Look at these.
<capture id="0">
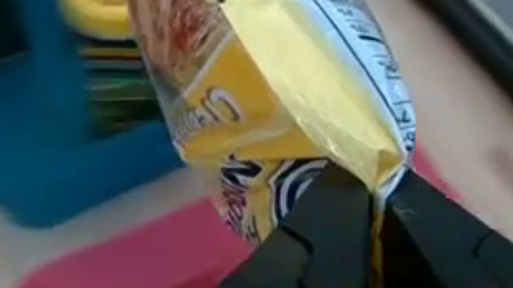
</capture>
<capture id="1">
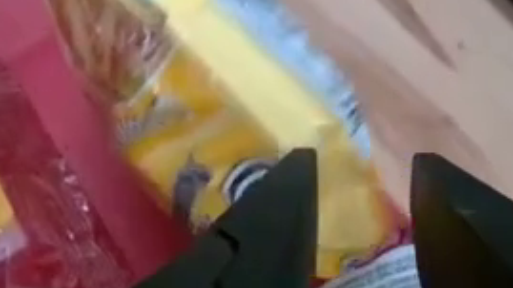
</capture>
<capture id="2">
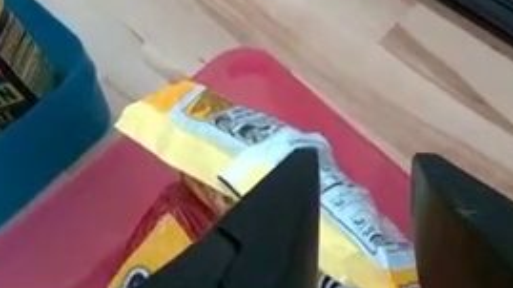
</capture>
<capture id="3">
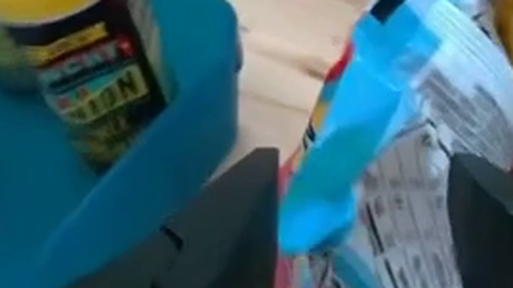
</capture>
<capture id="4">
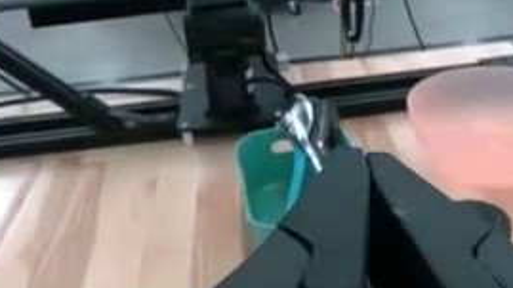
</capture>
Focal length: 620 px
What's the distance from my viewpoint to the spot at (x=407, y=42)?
The camera depth at the spot at (x=407, y=42) is 322.1 centimetres.

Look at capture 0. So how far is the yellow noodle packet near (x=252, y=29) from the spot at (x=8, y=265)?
Measured point to point, the yellow noodle packet near (x=252, y=29) and the spot at (x=8, y=265) are 25.3 centimetres apart.

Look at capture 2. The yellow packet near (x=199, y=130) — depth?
Measured from the camera, the yellow packet near (x=199, y=130) is 22.4 centimetres away.

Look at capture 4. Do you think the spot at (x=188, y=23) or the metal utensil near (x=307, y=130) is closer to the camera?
Comparing the spot at (x=188, y=23) and the metal utensil near (x=307, y=130), the smaller distance from the camera belongs to the metal utensil near (x=307, y=130).

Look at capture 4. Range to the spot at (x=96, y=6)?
The spot at (x=96, y=6) is at a depth of 112.0 centimetres.

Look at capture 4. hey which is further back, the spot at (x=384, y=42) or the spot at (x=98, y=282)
Ranking the spot at (x=384, y=42) and the spot at (x=98, y=282) by depth, the farther comes out as the spot at (x=384, y=42).

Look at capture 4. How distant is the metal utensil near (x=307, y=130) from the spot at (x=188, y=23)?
The distance of the spot at (x=188, y=23) from the metal utensil near (x=307, y=130) is about 19.2 centimetres.

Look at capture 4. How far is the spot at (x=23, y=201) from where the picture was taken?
The spot at (x=23, y=201) sits 65.7 centimetres from the camera.

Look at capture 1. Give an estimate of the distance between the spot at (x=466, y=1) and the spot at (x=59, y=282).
The real-world distance between the spot at (x=466, y=1) and the spot at (x=59, y=282) is approximately 21.6 centimetres.

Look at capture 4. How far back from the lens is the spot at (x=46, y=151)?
The spot at (x=46, y=151) lies at roughly 74.2 centimetres from the camera.

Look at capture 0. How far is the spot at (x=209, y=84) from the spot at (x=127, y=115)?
A string stretched from the spot at (x=209, y=84) to the spot at (x=127, y=115) would measure 21.2 centimetres.

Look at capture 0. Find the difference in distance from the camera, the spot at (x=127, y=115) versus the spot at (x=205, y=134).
Relative to the spot at (x=205, y=134), the spot at (x=127, y=115) is further back by 20.0 centimetres.

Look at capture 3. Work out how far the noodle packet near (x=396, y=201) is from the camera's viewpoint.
Relative to the camera, the noodle packet near (x=396, y=201) sits at a depth of 11.5 centimetres.

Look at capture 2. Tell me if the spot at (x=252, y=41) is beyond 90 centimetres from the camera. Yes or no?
No.

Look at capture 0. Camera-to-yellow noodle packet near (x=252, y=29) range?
Relative to the camera, the yellow noodle packet near (x=252, y=29) sits at a depth of 10.3 centimetres.

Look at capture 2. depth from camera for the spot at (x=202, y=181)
The spot at (x=202, y=181) is at a depth of 22.3 centimetres.

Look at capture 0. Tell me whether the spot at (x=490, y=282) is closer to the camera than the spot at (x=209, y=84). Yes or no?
Yes.

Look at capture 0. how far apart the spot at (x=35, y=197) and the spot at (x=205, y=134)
The distance from the spot at (x=35, y=197) to the spot at (x=205, y=134) is 19.2 centimetres.

